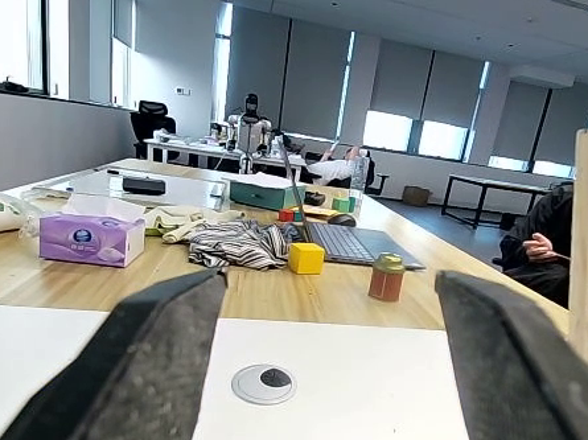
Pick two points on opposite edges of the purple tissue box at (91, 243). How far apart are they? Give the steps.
True span ~ 6.8 cm
Endpoints: (90, 263), (93, 217)
Span in the image = sqrt((93 - 90)**2 + (263 - 217)**2) = 46 px
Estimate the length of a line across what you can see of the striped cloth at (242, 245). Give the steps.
True span ~ 17.2 cm
Endpoints: (189, 245), (288, 245)
Span in the image = 288 - 189 = 99 px
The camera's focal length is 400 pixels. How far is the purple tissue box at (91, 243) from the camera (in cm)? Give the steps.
Distance from the camera = focal length * true span / span in the image = 400 * 6.8 / 46 = 59.1 cm
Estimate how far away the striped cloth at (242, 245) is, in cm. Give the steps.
Distance from the camera = focal length * true span / span in the image = 400 * 17.2 / 99 = 69.5 cm
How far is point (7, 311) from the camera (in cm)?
40.1
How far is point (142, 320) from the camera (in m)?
0.07
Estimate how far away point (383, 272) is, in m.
0.61
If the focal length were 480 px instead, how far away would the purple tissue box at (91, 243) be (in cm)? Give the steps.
Distance from the camera = focal length * true span / span in the image = 480 * 6.8 / 46 = 71.0 cm
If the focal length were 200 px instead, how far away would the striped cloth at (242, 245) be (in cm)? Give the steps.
Distance from the camera = focal length * true span / span in the image = 200 * 17.2 / 99 = 34.7 cm
